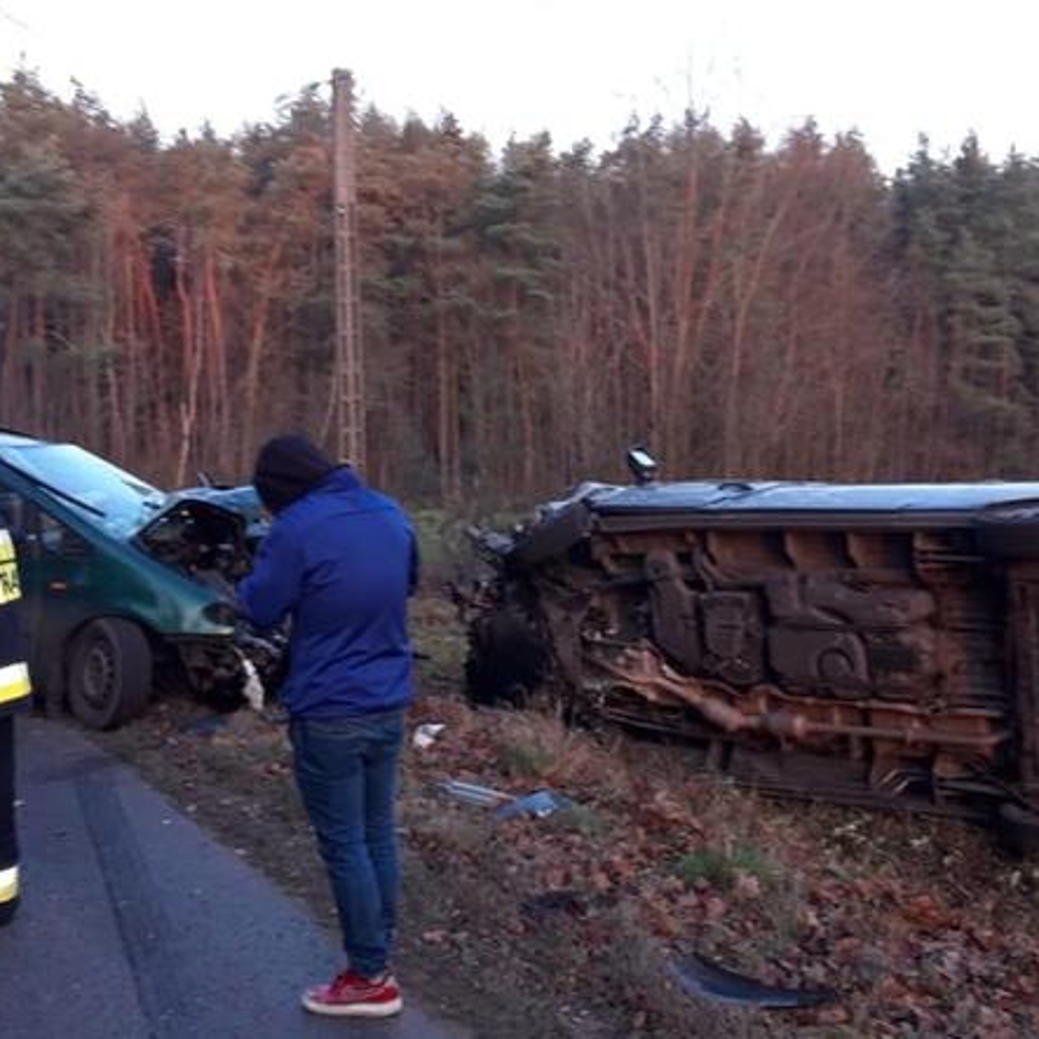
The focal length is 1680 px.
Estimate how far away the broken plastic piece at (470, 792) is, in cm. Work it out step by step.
Opposite edges: (436, 785), (508, 801)
True size ≈ 33.6 cm
Size in pixels = √((508 − 436)² + (801 − 785)²) = 74 px
Distance = focal length × true size / size in pixels = 1680 × 33.6 / 74 = 762.8 cm
